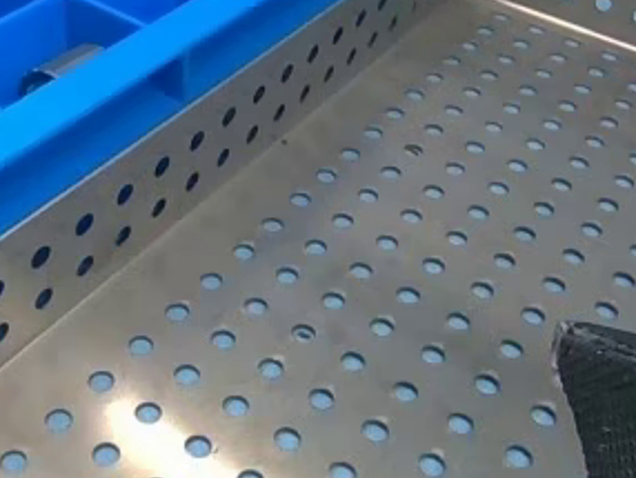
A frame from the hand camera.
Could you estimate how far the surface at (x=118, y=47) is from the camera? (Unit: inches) Looks like 9.5 inches.
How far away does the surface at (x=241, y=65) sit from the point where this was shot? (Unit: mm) Approximately 289 millimeters.
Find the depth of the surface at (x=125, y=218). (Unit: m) It's about 0.243 meters away.
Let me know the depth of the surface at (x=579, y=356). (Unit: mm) The camera is 104 millimeters from the surface at (x=579, y=356).
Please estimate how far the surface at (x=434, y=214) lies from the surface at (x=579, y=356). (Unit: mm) Close to 193 millimeters.
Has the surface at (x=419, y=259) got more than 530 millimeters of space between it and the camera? No
